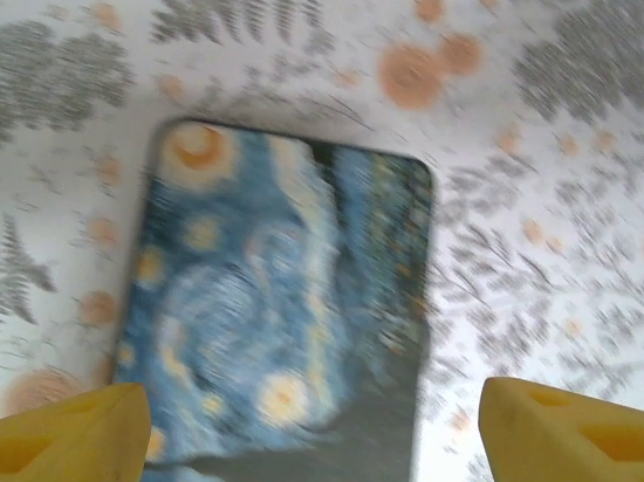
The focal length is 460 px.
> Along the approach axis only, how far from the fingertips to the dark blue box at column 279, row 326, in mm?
~85 millimeters
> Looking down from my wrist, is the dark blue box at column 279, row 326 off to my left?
Yes
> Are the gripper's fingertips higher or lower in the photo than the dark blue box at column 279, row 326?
Lower
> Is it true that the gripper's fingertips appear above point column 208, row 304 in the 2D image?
No
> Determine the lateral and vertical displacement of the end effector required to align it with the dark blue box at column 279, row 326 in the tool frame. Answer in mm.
Left 13 millimeters and down 46 millimeters
